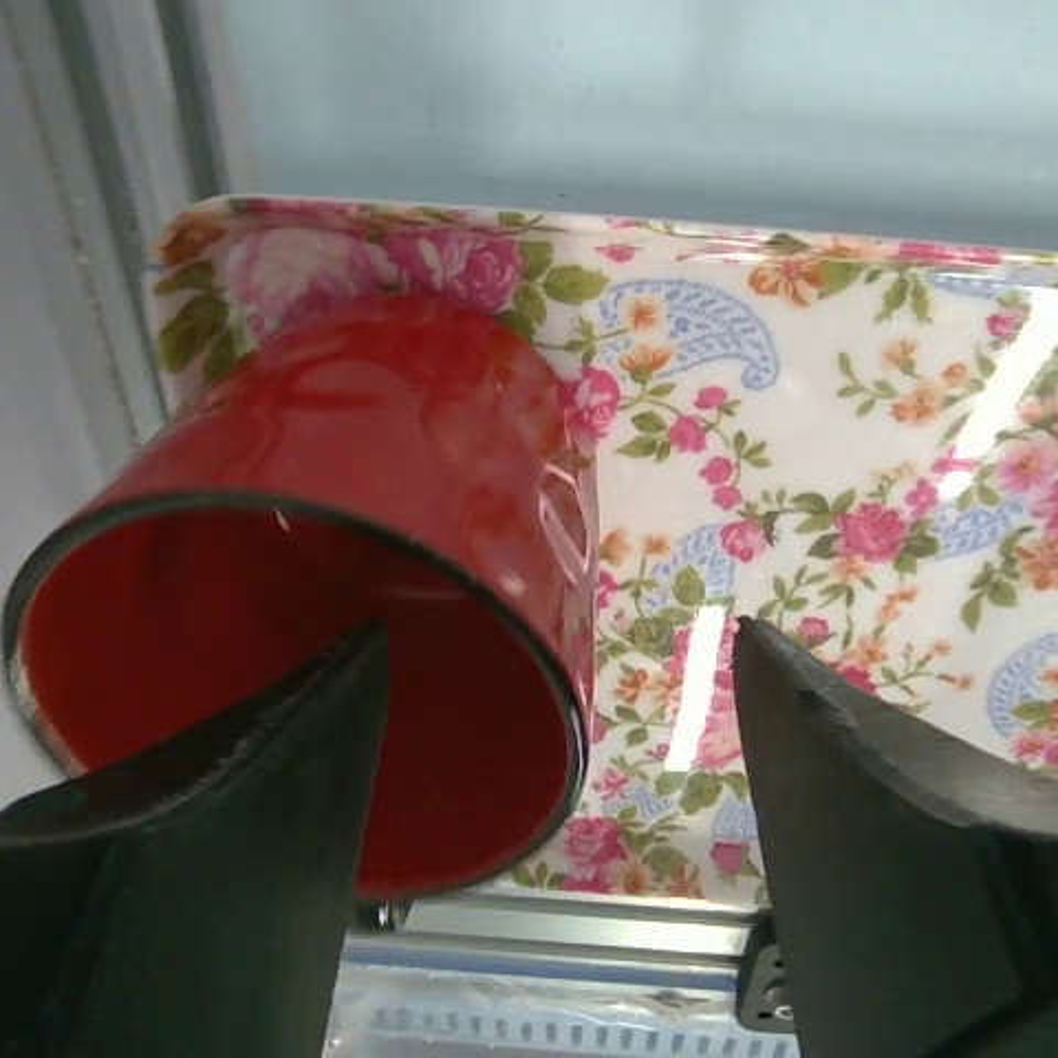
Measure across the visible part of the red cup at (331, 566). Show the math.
True size ≈ 6.8 cm
Edges: (120, 475), (592, 678)
Size in the image = √((592 − 120)² + (678 − 475)²) = 514 px
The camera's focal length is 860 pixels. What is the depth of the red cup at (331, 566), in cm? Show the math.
Depth = focal length × true size / size in the image = 860 × 6.8 / 514 = 11.4 cm
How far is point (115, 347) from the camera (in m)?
0.191
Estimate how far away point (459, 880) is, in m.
0.144
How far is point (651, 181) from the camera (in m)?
0.163
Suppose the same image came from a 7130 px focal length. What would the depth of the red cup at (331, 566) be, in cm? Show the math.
Depth = focal length × true size / size in the image = 7130 × 6.8 / 514 = 94.3 cm
